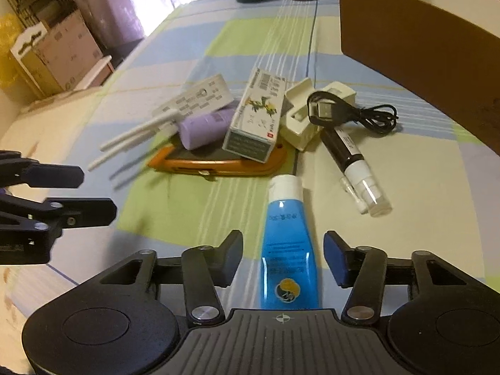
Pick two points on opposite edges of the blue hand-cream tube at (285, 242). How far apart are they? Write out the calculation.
Physical size ≈ 3.6 cm
Endpoints: (263, 242), (311, 242)
Size in pixels = 311 - 263 = 48 px
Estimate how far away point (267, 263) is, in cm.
18.9
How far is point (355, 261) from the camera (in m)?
0.097
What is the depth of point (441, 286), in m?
0.062
